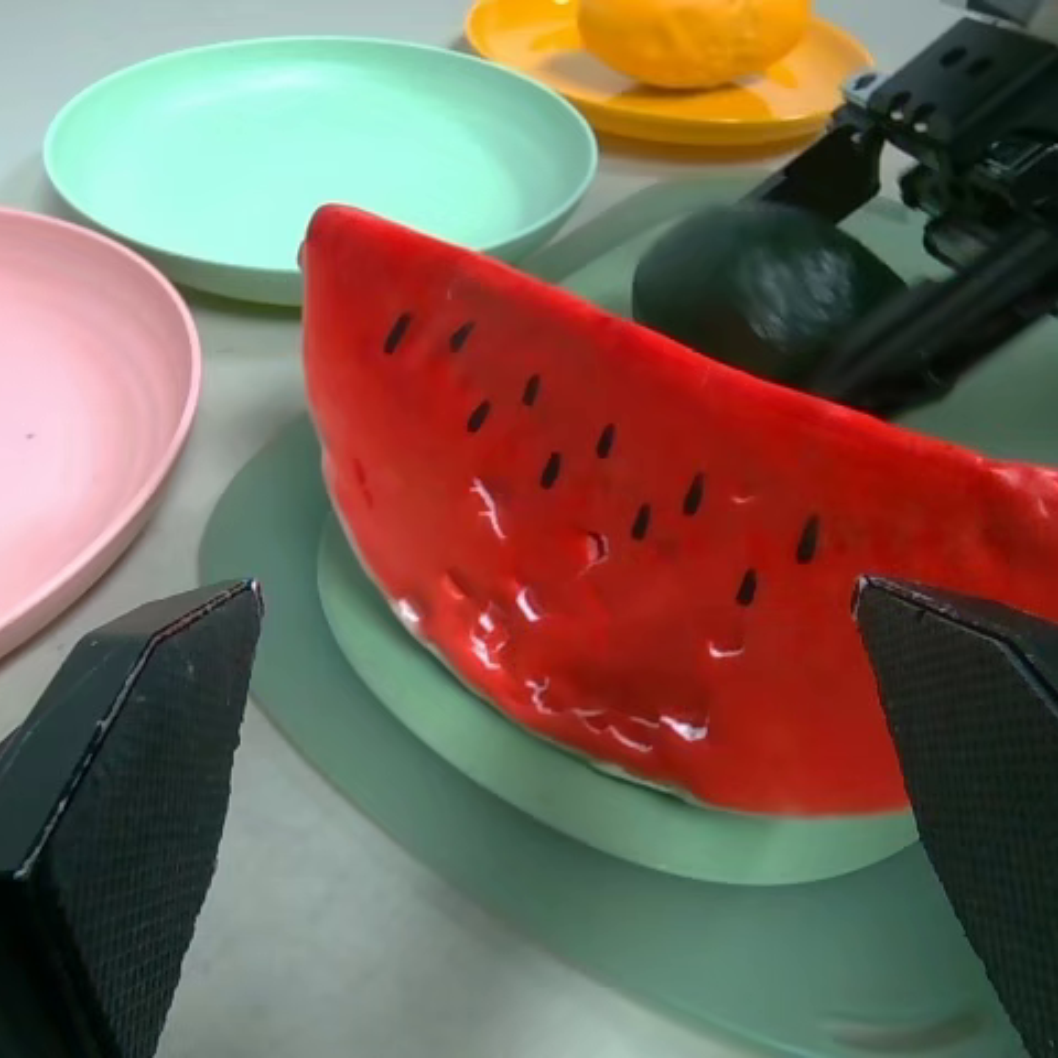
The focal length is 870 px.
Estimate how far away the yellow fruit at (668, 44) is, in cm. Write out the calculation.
True size ≈ 9.4 cm
Opposite edges: (585, 44), (794, 44)
Size in pixels = 794 - 585 = 209 px
Depth = focal length · true size / size in pixels = 870 · 9.4 / 209 = 39.1 cm
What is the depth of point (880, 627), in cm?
9.6
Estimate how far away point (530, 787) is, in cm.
16.8
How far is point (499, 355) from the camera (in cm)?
14.5
